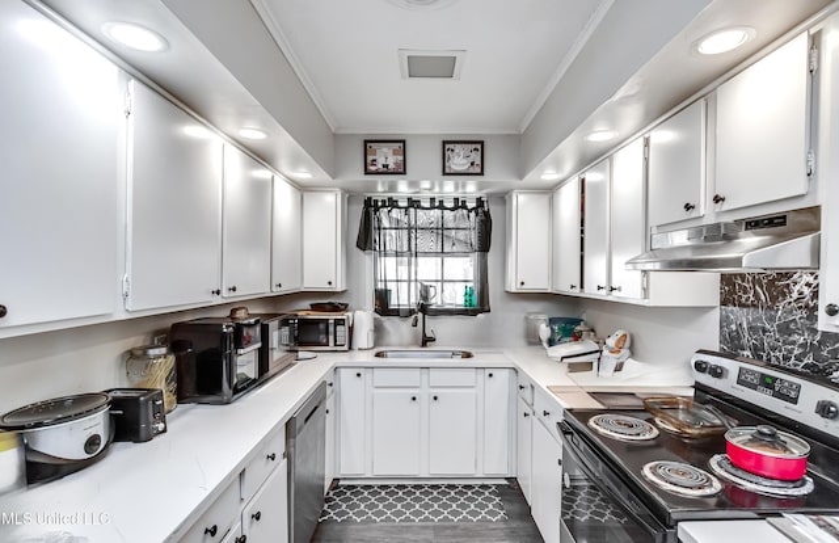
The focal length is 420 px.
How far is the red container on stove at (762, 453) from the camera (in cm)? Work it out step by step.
Endpoints: (725, 440), (808, 461)
Real size ≈ 24.6 cm
Apparent size = √((808 − 725)² + (461 − 440)²) = 86 px
Distance from the camera = focal length × real size ÷ apparent size = 420 × 24.6 ÷ 86 = 120.1 cm
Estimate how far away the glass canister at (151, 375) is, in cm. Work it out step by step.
Endpoints: (165, 345), (165, 412)
Real size ≈ 27.2 cm
Apparent size = 412 − 345 = 67 px
Distance from the camera = focal length × real size ÷ apparent size = 420 × 27.2 ÷ 67 = 170.5 cm
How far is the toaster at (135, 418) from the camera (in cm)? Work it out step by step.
Endpoints: (109, 413), (166, 413)
Real size ≈ 19.5 cm
Apparent size = 166 − 109 = 57 px
Distance from the camera = focal length × real size ÷ apparent size = 420 × 19.5 ÷ 57 = 143.7 cm
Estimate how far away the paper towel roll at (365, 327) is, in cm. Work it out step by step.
Endpoints: (363, 310), (363, 349)
Real size ≈ 31.4 cm
Apparent size = 349 − 310 = 39 px
Distance from the camera = focal length × real size ÷ apparent size = 420 × 31.4 ÷ 39 = 338.2 cm
